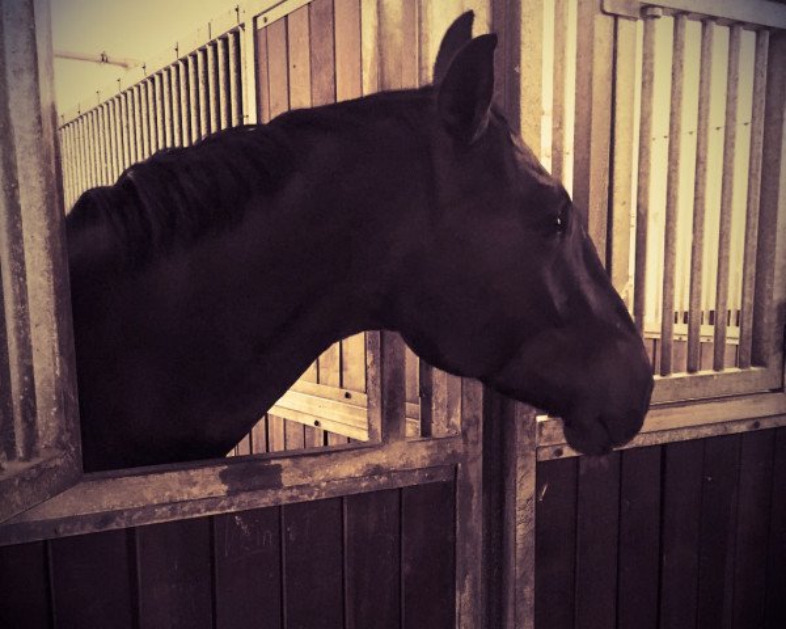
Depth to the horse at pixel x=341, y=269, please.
143 cm.
